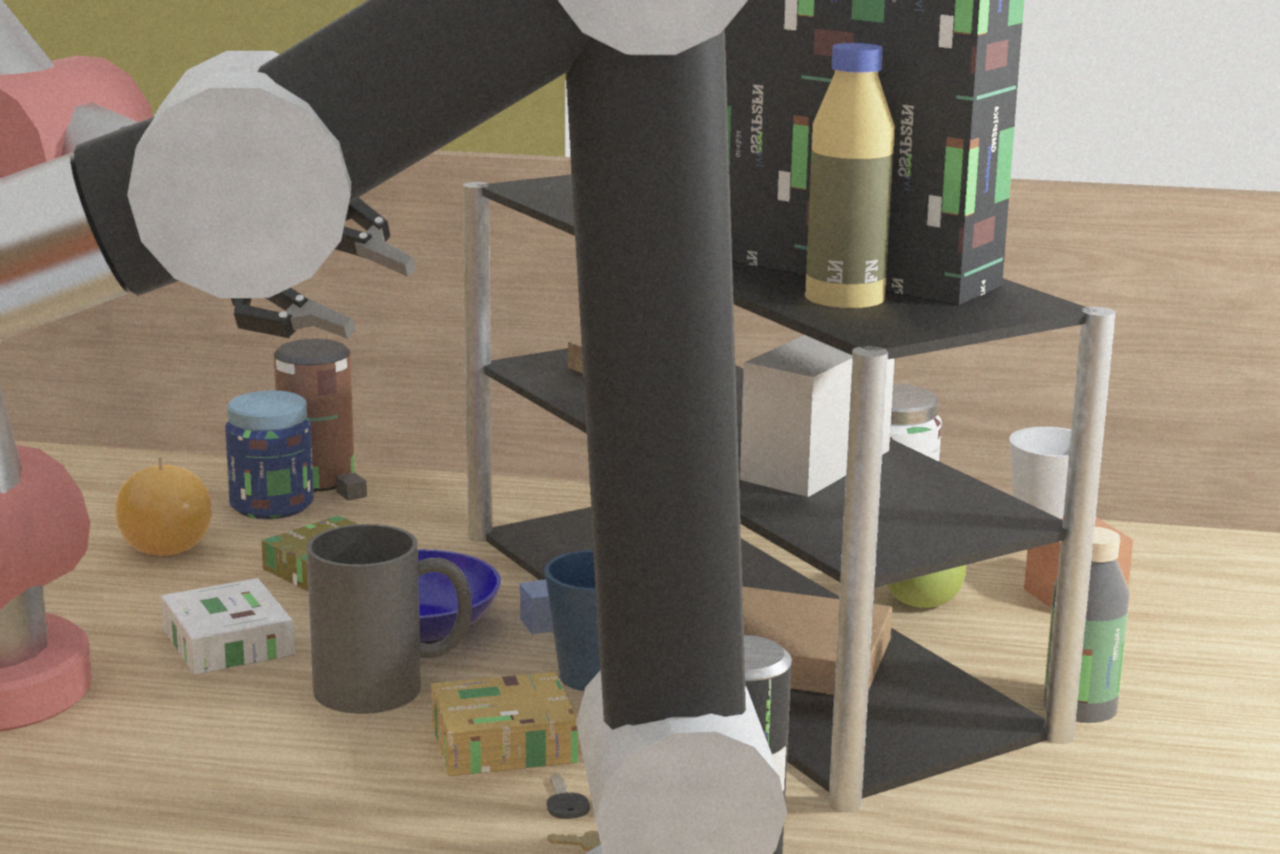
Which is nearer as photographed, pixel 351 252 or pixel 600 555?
pixel 600 555

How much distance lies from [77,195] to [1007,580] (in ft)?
2.943

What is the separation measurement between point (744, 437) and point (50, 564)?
47.3 cm

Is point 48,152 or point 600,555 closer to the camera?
point 600,555

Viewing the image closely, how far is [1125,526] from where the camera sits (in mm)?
1697

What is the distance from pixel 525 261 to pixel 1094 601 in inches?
33.23

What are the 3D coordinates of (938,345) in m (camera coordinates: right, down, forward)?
(0.176, -0.048, 1.179)

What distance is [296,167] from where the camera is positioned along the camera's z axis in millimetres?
899

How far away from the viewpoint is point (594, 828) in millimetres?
1219

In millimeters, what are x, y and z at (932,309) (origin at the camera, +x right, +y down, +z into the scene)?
(181, -73, 1239)

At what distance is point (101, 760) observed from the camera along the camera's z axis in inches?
50.76

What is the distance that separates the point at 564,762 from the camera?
1293 mm

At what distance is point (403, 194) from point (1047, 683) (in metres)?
0.914

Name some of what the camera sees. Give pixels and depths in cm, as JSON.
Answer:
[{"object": "block", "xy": [799, 416], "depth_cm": 131.9}, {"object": "can", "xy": [324, 400], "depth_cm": 171.6}]

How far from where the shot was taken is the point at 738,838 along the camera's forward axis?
1.026 m

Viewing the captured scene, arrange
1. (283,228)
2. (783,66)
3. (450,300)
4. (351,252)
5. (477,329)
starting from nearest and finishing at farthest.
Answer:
(283,228), (351,252), (783,66), (477,329), (450,300)

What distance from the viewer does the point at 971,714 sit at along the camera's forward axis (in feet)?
4.438

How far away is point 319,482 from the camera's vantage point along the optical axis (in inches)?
68.43
